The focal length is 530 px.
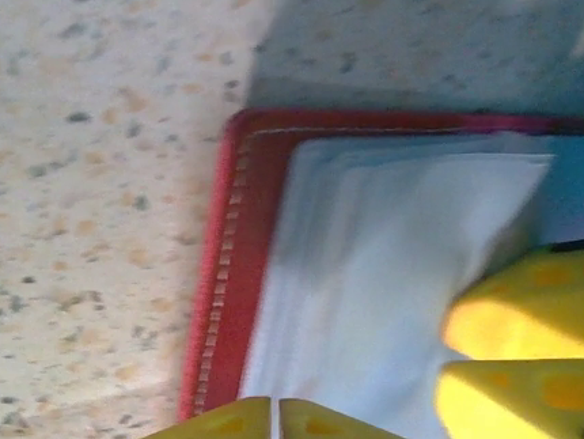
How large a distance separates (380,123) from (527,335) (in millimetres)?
79

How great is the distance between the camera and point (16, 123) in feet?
0.22

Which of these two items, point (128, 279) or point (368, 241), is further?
point (368, 241)

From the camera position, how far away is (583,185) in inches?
6.57

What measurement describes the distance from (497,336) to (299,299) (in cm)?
7.0

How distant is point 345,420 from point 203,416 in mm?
22

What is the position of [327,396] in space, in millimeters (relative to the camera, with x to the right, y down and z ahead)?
(9, 44, 131)

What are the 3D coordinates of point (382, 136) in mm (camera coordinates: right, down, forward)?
(18, -16, 105)

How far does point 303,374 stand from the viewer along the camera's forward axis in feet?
0.40

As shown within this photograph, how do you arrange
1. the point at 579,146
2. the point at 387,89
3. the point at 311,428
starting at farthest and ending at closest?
the point at 579,146 → the point at 387,89 → the point at 311,428

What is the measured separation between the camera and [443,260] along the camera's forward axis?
13.5 centimetres

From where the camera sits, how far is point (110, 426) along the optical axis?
9.9 centimetres

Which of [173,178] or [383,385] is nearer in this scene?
[173,178]

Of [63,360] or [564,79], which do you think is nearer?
[63,360]

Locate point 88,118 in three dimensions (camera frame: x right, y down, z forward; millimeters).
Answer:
(-28, -14, 73)

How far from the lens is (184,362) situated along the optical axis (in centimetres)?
10.4

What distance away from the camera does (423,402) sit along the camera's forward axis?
16.5 centimetres

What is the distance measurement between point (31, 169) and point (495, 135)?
101mm

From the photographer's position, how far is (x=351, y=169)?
0.10m

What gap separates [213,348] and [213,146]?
4.0 centimetres

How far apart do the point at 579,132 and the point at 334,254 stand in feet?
0.30

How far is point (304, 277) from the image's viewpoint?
107mm

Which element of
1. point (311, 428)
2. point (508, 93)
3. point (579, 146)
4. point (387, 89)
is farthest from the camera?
point (579, 146)
